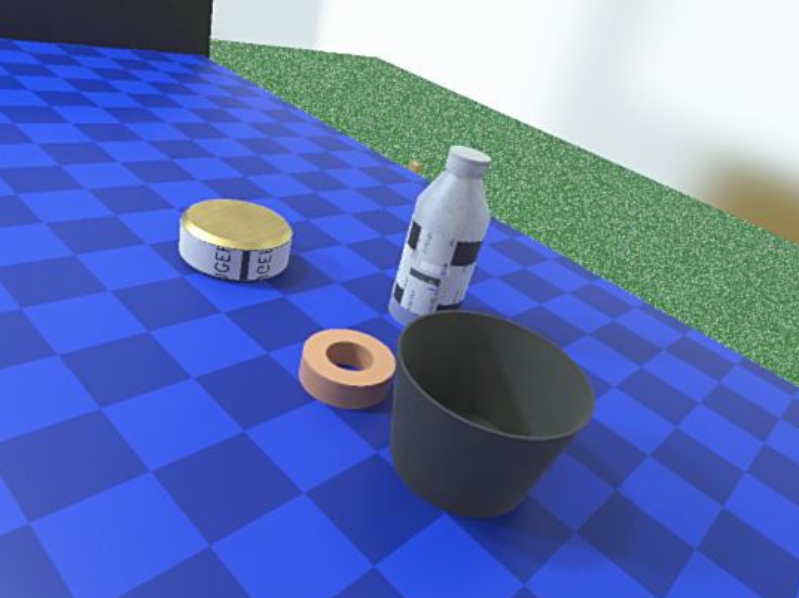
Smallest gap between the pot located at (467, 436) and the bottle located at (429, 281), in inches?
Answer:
about 3.1 inches
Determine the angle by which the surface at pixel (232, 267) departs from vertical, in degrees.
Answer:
about 0 degrees
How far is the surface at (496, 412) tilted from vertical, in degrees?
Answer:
about 10 degrees
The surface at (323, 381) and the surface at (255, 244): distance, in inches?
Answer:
about 5.6 inches
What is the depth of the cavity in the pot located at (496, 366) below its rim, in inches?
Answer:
about 2.7 inches
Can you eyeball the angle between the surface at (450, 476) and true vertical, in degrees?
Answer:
about 10 degrees
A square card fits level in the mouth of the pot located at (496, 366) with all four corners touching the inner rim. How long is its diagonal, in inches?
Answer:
about 4.3 inches
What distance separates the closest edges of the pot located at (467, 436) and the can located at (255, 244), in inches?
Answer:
about 6.5 inches
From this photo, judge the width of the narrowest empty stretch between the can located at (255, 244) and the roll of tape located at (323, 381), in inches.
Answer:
about 3.7 inches
